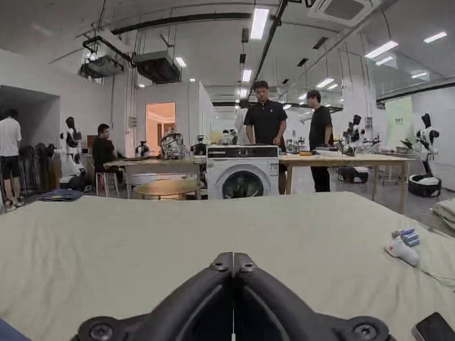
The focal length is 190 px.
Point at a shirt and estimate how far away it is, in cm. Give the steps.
Pixel: (264, 117)
Endpoints: (247, 112), (279, 129)
Apparent size = √((279 − 247)² + (129 − 112)²) = 36 px
True size ≈ 48.3 cm
Depth = focal length × true size ÷ apparent size = 190 × 48.3 ÷ 36 = 254.9 cm
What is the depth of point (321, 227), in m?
0.64
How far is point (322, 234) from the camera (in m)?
0.59
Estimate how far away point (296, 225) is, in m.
0.68
